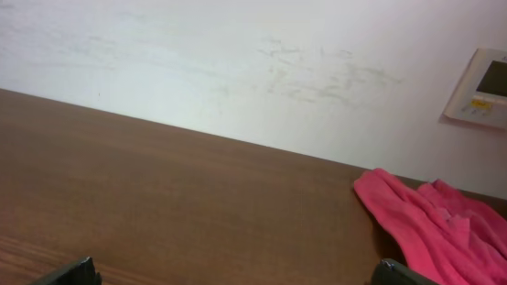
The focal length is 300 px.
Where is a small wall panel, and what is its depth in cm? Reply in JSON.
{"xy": [493, 87], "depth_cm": 51.7}
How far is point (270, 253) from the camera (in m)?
0.354
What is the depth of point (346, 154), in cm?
61.7
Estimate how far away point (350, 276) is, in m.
0.344
